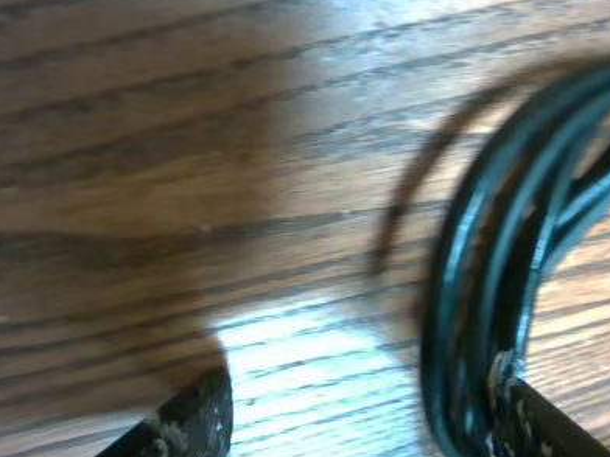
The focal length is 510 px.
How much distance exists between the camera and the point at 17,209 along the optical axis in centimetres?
8.1

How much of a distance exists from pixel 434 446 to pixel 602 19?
3.83 inches

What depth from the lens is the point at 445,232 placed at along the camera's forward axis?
0.095 metres

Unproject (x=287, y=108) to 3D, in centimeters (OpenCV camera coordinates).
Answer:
(-0.3, -1.9, 8.2)

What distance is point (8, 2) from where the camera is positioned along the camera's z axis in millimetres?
72

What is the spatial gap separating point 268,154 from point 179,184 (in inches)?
0.58

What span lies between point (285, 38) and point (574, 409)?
0.111m

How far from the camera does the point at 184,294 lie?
0.299 ft

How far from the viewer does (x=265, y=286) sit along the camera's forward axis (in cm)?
9.3

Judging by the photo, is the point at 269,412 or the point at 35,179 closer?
the point at 35,179

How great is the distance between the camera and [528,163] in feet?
0.301

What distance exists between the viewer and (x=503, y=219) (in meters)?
0.095

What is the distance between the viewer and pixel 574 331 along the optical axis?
0.364ft

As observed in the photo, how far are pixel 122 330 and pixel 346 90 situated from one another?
0.056 m

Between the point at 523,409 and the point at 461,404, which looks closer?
the point at 523,409

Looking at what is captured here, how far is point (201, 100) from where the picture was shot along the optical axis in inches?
3.15

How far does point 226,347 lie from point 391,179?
0.142ft

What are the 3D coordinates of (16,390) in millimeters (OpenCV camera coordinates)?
(-48, 27, 92)

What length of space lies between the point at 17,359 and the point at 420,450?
8.3 centimetres

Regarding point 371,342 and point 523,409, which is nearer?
point 523,409

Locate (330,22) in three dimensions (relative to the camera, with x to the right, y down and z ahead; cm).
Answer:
(0.4, -3.2, 7.9)
